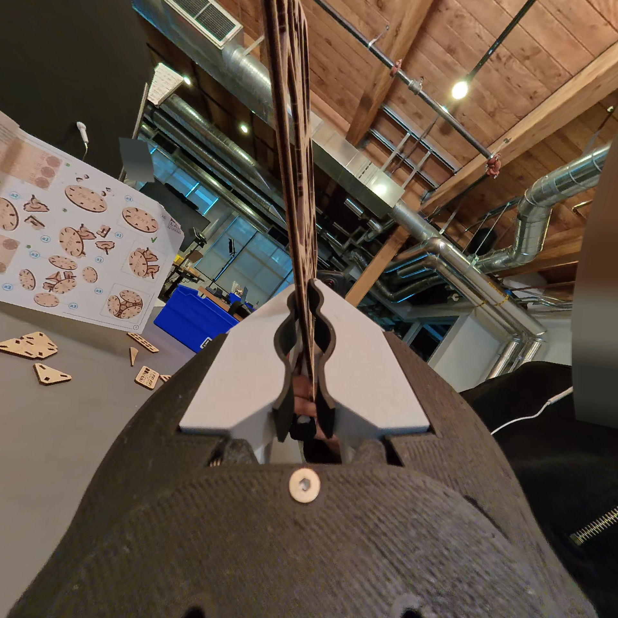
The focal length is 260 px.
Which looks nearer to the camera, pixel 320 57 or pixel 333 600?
pixel 333 600

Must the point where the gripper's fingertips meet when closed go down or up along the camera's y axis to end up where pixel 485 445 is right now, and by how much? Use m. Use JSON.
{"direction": "down", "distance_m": 0.047}

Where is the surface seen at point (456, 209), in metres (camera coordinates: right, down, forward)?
(1.742, -1.170, 3.054)

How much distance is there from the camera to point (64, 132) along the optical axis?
34.0cm

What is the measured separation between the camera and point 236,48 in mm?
2506

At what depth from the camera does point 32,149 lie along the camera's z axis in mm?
264

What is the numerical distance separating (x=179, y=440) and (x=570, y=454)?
0.33m

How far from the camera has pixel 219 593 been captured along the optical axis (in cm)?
3.8

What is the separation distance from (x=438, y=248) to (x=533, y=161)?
1.05 metres

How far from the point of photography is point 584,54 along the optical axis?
5.525 feet

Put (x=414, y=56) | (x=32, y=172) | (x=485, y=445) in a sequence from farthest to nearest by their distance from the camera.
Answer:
(x=414, y=56) → (x=32, y=172) → (x=485, y=445)

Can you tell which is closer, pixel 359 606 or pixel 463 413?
pixel 359 606

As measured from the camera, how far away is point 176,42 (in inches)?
108.51

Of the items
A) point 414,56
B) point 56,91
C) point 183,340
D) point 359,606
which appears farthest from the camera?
point 414,56

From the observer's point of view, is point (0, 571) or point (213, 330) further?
point (213, 330)

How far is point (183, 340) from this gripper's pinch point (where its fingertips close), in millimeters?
535

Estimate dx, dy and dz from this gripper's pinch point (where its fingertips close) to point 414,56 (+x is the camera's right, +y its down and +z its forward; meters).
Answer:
(0.923, -2.196, 2.117)

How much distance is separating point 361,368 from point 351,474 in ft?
0.11

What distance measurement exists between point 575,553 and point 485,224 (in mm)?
3813

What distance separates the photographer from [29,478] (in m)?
0.15

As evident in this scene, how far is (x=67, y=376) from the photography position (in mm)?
248

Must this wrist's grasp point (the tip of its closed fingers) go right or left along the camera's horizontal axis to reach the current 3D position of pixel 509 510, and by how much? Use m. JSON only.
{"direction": "right", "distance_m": 0.039}

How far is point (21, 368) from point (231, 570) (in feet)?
0.98

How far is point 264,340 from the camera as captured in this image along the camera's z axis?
0.301ft

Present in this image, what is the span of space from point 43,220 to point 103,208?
5.5 cm

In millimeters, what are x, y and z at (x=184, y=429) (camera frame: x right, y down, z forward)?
(-31, 30, 64)

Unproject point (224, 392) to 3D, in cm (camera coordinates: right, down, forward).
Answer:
(-2.4, 2.3, 7.3)
